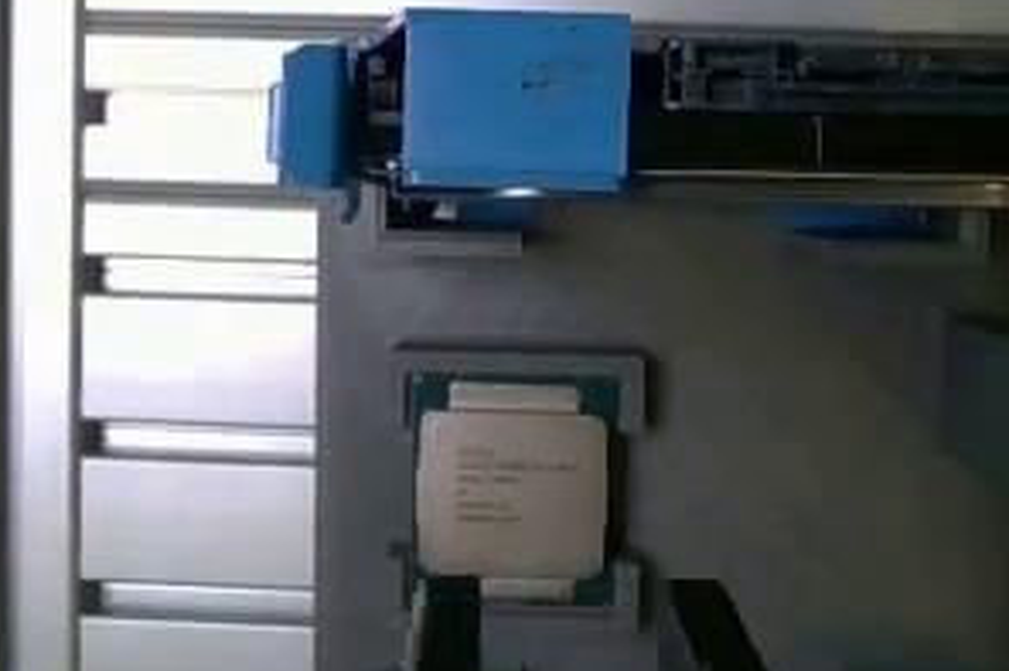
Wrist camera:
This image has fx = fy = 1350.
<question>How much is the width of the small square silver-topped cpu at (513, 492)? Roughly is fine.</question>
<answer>4 centimetres</answer>
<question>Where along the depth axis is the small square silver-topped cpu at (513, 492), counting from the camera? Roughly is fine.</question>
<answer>29 centimetres</answer>
